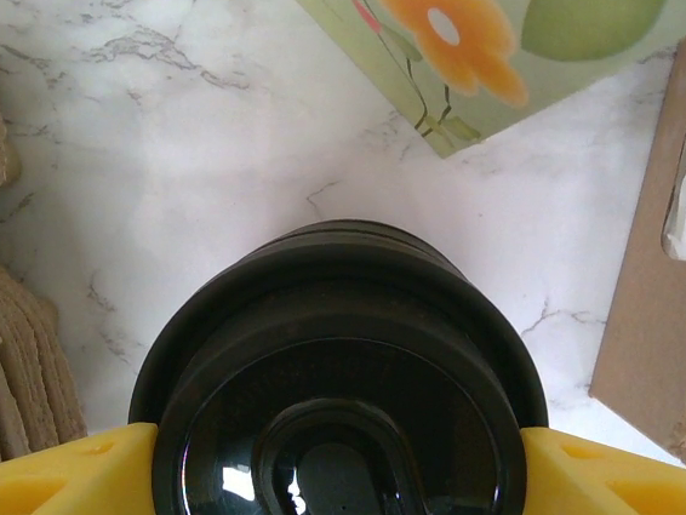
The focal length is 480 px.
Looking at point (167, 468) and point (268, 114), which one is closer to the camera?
point (167, 468)

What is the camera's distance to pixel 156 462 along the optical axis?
86 millimetres

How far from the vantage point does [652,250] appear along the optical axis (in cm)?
17.8

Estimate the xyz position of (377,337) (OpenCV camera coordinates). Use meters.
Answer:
(0.006, 0.014, 0.082)

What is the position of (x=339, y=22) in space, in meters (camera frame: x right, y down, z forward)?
(-0.001, -0.084, 0.172)

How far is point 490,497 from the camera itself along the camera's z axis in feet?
0.284

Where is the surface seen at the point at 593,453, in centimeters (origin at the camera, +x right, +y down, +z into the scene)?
(4.1, 3.2, 7.8)

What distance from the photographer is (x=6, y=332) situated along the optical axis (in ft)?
0.459

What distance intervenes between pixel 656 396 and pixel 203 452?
15.2cm

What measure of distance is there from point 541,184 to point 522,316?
0.055m

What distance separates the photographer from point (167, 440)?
0.277 feet

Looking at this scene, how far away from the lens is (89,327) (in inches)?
7.93

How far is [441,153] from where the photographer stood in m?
0.191

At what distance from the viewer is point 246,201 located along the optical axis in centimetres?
19.6

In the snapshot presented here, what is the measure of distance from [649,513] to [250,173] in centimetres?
16.7

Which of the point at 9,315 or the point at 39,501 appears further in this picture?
the point at 9,315

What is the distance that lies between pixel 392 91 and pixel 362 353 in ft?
0.413

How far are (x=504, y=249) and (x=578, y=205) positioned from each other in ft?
0.113

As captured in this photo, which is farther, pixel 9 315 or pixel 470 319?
pixel 9 315

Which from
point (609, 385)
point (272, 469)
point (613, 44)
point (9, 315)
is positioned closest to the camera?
point (613, 44)

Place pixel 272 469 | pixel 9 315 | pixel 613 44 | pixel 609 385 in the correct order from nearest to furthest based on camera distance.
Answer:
1. pixel 613 44
2. pixel 272 469
3. pixel 9 315
4. pixel 609 385

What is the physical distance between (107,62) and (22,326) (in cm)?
11.0

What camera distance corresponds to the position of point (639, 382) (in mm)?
171
